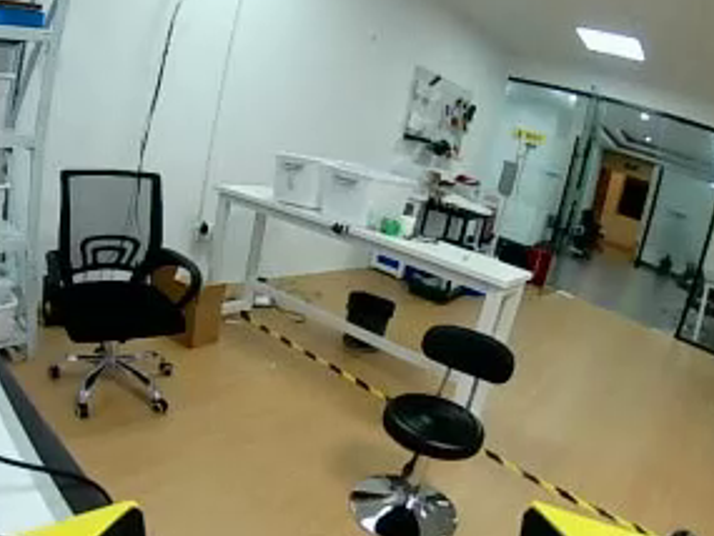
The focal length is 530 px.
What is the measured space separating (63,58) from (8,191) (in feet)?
2.244

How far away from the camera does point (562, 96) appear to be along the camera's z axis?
5.544 metres

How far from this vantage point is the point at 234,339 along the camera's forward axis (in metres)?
2.674

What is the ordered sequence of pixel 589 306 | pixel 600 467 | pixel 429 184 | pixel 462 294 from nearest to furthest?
pixel 600 467 → pixel 462 294 → pixel 429 184 → pixel 589 306

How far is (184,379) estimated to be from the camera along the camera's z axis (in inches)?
85.21

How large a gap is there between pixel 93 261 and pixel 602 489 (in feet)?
7.553

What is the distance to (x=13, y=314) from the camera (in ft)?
6.291

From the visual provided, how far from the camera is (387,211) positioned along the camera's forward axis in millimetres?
2338

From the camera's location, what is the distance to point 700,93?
4.552 metres

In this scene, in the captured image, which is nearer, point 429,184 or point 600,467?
point 600,467

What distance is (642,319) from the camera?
5.213 m

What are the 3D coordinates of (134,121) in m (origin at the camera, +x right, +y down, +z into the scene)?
(-1.138, -0.785, 2.497)

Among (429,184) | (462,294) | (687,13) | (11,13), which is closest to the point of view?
(11,13)

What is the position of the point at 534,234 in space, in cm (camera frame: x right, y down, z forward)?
(201.6, -40.9, 575.4)

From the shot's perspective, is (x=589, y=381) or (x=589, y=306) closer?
(x=589, y=381)

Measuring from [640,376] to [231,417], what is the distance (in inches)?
118.75

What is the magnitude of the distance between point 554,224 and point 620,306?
1166 millimetres

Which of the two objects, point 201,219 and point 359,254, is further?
point 359,254

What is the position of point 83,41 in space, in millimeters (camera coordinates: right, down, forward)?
(-1286, -1134, 2141)

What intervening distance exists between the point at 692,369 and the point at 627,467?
2.439 meters

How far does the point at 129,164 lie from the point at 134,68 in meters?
0.506

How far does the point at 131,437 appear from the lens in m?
1.670

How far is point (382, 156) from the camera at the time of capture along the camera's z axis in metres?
4.270
